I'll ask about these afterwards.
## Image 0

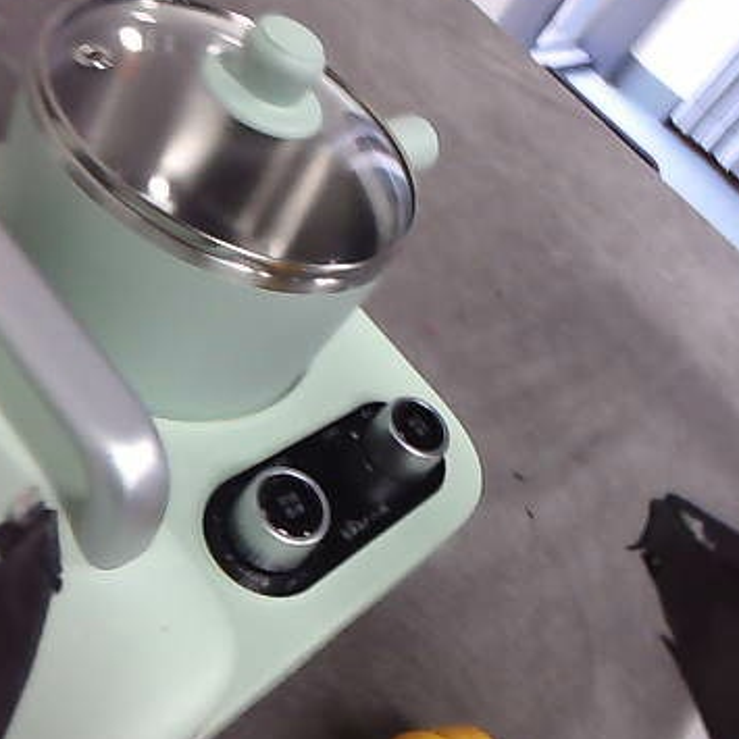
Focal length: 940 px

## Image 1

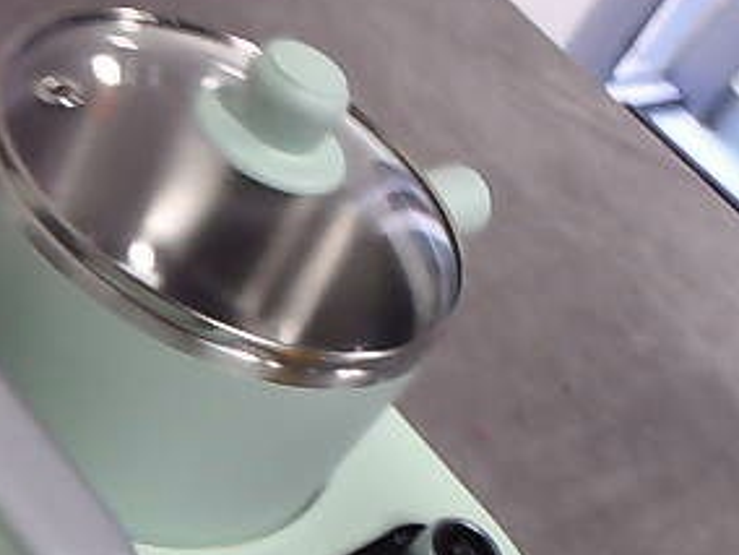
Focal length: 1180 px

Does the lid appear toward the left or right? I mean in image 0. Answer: Left.
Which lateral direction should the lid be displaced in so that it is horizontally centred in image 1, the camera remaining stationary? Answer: Right.
